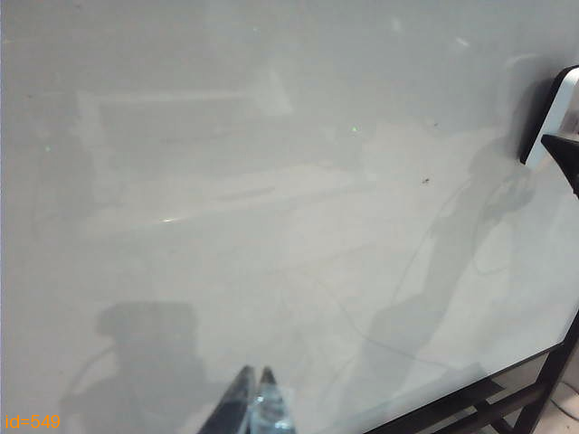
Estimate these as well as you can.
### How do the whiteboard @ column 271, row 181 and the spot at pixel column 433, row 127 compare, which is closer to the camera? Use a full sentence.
Weighing the whiteboard @ column 271, row 181 against the spot at pixel column 433, row 127 for camera distance, the nearer is the whiteboard @ column 271, row 181.

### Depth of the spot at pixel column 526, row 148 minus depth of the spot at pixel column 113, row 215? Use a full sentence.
How much farther the spot at pixel column 526, row 148 is than the spot at pixel column 113, row 215 from the camera: 188 mm.

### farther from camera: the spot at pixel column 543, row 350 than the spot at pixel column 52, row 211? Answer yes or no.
Yes.

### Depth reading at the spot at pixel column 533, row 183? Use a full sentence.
The depth of the spot at pixel column 533, row 183 is 567 mm.

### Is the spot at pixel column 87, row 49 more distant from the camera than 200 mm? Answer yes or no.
Yes.

